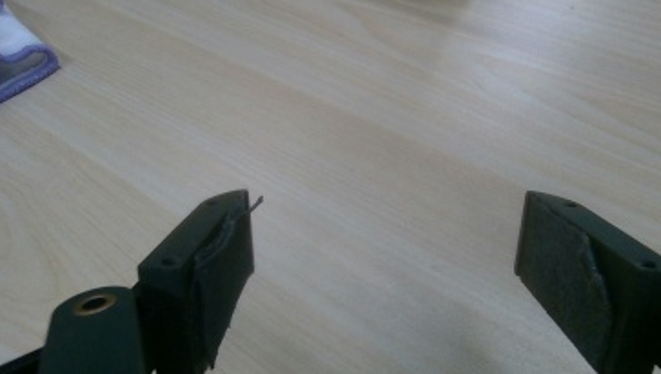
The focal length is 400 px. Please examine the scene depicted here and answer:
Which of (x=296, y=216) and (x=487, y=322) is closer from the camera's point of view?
(x=487, y=322)

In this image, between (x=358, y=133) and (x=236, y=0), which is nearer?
(x=358, y=133)

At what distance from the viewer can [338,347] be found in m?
0.124

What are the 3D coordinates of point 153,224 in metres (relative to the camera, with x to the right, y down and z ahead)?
(-0.068, 0.014, 0.156)

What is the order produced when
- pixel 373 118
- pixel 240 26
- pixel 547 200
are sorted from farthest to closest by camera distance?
pixel 240 26 > pixel 373 118 > pixel 547 200

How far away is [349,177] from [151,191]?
0.081 meters

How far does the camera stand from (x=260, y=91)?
0.192 metres

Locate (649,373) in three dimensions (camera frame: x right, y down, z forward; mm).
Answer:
(55, 32, 65)

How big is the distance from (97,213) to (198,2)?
0.473ft

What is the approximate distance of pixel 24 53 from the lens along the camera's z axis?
0.198 m

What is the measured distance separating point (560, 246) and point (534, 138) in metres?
0.097

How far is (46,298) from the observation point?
0.143 metres

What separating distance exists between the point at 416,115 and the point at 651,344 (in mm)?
127

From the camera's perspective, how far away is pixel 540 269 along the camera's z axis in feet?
0.288

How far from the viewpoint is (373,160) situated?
163 mm

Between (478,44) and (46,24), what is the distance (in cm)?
24.7

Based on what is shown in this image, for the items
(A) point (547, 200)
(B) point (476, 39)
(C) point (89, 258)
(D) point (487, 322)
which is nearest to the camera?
(A) point (547, 200)

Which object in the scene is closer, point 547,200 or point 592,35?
point 547,200

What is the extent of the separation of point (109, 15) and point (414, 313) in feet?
0.788

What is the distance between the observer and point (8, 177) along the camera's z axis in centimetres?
17.5

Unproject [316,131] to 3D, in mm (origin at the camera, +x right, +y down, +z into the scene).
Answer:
(-6, -24, 175)

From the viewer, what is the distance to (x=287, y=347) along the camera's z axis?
126 millimetres

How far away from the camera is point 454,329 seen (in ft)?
0.407
